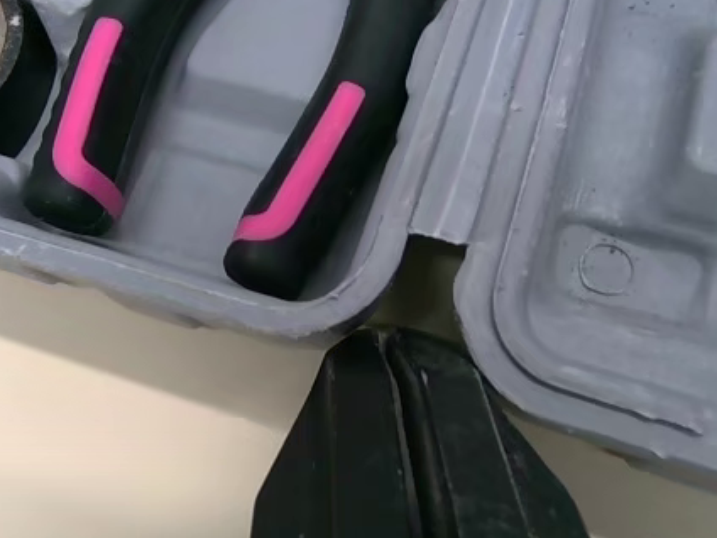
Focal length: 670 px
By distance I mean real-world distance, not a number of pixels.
Length of the straight line joining the point at [499, 523] and the point at [499, 19]?
Answer: 7cm
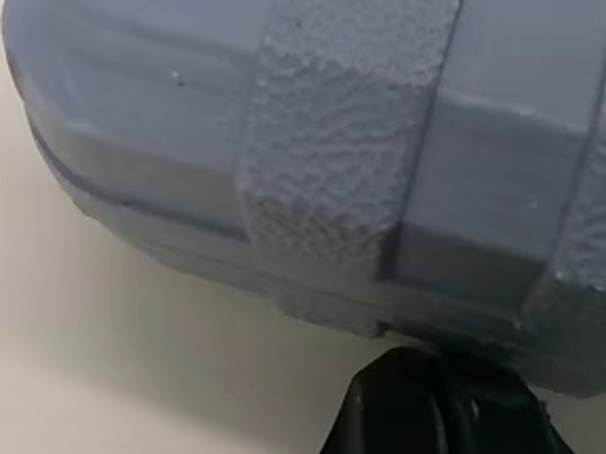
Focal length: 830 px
Length of the straight line joining the point at [503, 419] and the point at [160, 181]?
Answer: 4cm
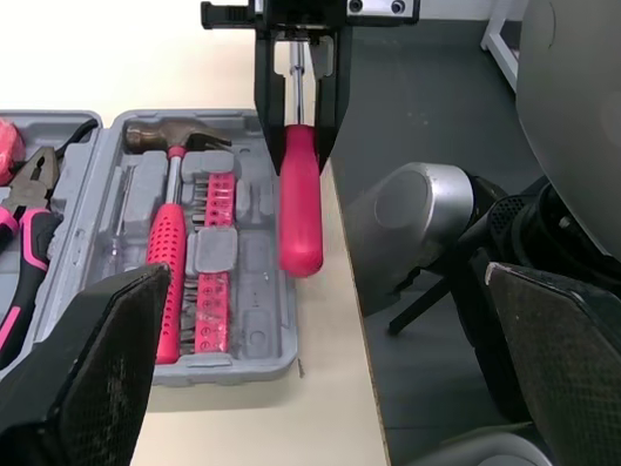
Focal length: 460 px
Length of the straight line joining the point at [233, 276] and the point at [519, 448]?
Answer: 19cm
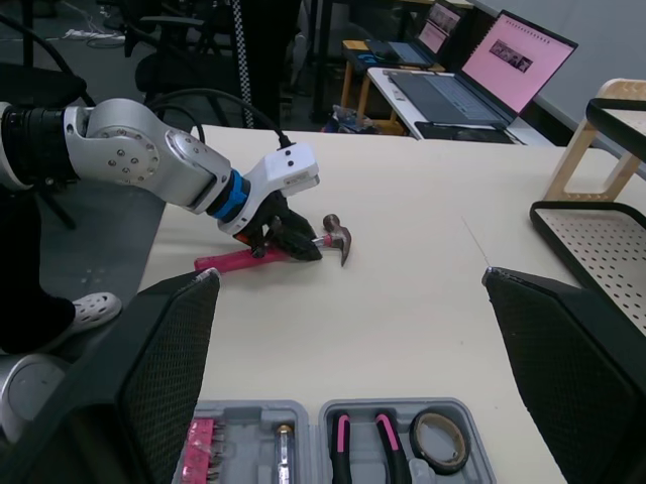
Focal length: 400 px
Length of the straight line joining the point at [624, 222] and the point at [308, 254]?
Answer: 45cm
